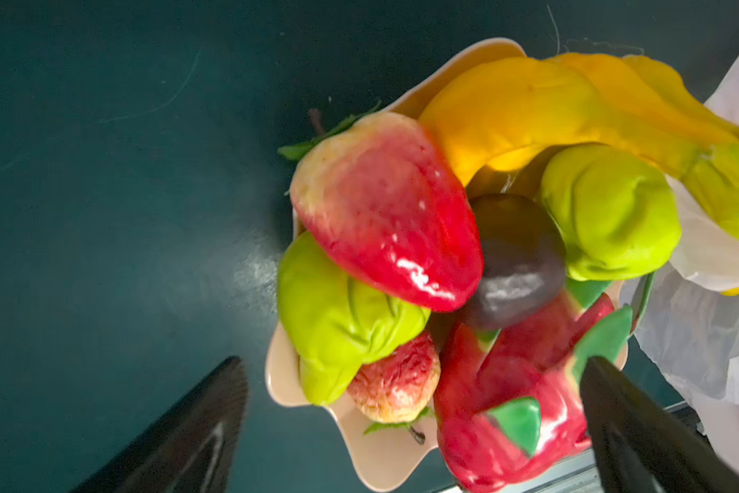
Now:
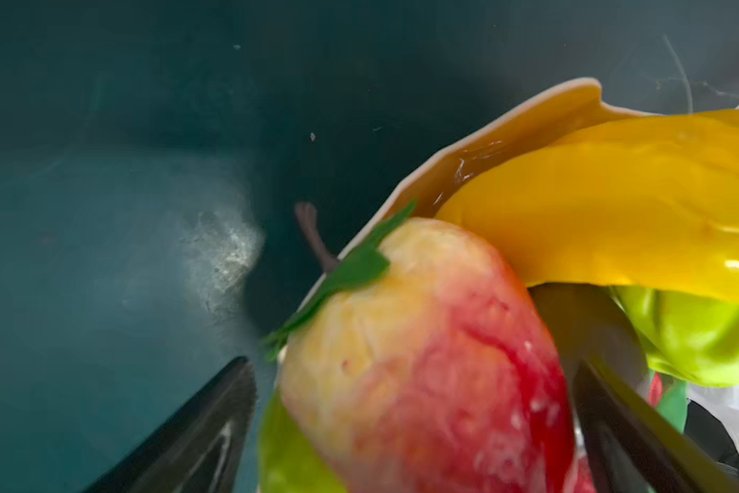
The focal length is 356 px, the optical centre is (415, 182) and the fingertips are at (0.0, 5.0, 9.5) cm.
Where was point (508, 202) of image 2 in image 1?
[439, 105]
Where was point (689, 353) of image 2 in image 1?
[596, 241]
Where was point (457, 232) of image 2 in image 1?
[401, 114]
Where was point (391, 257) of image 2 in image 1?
[355, 120]
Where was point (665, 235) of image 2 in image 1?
[510, 97]
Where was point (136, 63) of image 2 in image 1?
[220, 41]
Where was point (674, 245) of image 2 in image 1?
[515, 102]
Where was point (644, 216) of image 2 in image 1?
[500, 89]
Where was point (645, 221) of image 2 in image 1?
[500, 91]
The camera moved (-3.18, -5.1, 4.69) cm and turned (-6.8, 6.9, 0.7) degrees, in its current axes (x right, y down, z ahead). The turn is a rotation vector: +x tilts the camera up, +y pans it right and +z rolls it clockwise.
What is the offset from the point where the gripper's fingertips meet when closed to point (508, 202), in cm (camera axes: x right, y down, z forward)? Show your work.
In image 1: (439, 105)
Lens distortion: small
With the camera's turn undone = (439, 105) rotated by (6.8, -6.9, -0.7) degrees = (395, 59)
Shift in y = 59 - 202 = -143 px
Pixels from centre = 59 - 182 = -123 px
Depth = (focal length * move down - pixels from centre * move ahead) / shift = (356 * (-5.1) - (-123) * 4.69) / (-143) = (-1815.6 - (-576.87)) / (-143) = -1238.73 / (-143) = 8.7 cm
Right of the camera = (x - centre x) * depth / focal length = (508 - 415) * 8.7 / 356 = 2.3 cm
Down from the camera = (y - centre y) * depth / focal length = (202 - 182) * 8.7 / 356 = 0.5 cm
Offset = (right, down, depth) - fingertips = (2.3, 0.5, 8.7) - (0.0, 5.0, 9.5) = (2.3, -4.5, -0.8) cm
Between the fingers? no
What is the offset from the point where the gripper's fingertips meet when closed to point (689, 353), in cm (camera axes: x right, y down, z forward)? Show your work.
In image 1: (596, 241)
Lens distortion: small
With the camera's turn undone = (596, 241) rotated by (6.8, -6.9, -0.7) degrees = (544, 194)
Shift in y = 194 - 353 = -159 px
Pixels from centre = 194 - 182 = 12 px
Depth = (focal length * move down - pixels from centre * move ahead) / shift = (356 * (-5.1) - 12 * 4.69) / (-159) = (-1815.6 - 56.28) / (-159) = -1871.88 / (-159) = 11.8 cm
Right of the camera: about 9.1 cm
Down from the camera: about 5.3 cm
Offset = (right, down, depth) - fingertips = (9.1, 5.3, 11.8) - (0.0, 5.0, 9.5) = (9.1, 0.3, 2.3) cm
Between the fingers? no
